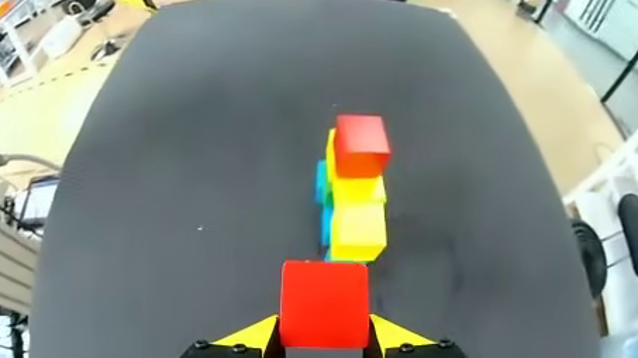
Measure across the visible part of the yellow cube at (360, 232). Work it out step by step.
Real size ≈ 3.3 cm
Edges: (331, 232), (385, 232)
Size in pixels = 385 - 331 = 54 px
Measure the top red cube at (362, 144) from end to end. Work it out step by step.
Real size ≈ 3.9 cm
Edges: (361, 116), (364, 177)
Size in pixels = sqrt((364 - 361)^2 + (177 - 116)^2) = 61 px
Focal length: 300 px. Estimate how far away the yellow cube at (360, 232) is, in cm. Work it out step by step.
Depth = focal length * real size / size in pixels = 300 * 3.3 / 54 = 18.3 cm
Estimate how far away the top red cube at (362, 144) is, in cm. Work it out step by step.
Depth = focal length * real size / size in pixels = 300 * 3.9 / 61 = 19.2 cm
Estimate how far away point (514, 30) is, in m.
2.101
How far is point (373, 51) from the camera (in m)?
0.415
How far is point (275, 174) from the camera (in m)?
0.294
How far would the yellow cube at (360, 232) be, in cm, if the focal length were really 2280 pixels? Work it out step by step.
Depth = focal length * real size / size in pixels = 2280 * 3.3 / 54 = 139.3 cm
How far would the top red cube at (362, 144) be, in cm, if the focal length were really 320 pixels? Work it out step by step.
Depth = focal length * real size / size in pixels = 320 * 3.9 / 61 = 20.5 cm
